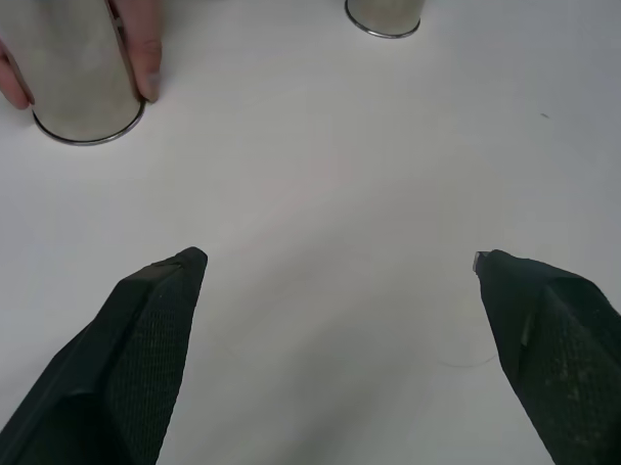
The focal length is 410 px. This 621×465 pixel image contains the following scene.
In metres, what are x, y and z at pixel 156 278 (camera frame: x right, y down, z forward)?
(-0.029, 0.009, 0.077)

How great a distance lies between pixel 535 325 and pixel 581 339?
0.011 metres

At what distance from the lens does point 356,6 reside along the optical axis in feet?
0.971

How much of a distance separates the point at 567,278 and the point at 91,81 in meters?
0.225

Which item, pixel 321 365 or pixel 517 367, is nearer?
pixel 517 367

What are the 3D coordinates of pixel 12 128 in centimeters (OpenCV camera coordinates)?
(-17.0, -6.0, 22.5)

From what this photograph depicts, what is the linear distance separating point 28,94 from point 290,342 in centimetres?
19.5

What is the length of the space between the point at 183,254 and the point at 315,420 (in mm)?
109

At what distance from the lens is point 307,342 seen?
0.185 m

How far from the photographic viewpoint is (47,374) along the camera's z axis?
0.060 meters

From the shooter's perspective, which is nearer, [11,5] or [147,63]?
[11,5]

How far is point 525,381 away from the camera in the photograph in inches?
3.04

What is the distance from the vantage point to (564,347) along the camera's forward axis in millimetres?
67

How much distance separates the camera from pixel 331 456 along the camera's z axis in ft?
0.539

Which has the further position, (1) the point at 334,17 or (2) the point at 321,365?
(1) the point at 334,17

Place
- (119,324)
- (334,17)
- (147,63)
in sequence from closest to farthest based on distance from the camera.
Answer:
(119,324)
(147,63)
(334,17)

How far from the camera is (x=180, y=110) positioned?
24.7cm

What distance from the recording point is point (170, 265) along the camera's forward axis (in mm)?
87

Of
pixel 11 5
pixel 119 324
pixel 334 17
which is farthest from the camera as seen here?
pixel 334 17

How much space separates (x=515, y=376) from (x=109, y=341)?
75 millimetres

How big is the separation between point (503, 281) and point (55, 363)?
0.085 m

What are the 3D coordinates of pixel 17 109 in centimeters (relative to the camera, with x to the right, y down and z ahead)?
(-17.1, -7.2, 23.1)

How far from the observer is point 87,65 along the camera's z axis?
0.650 feet
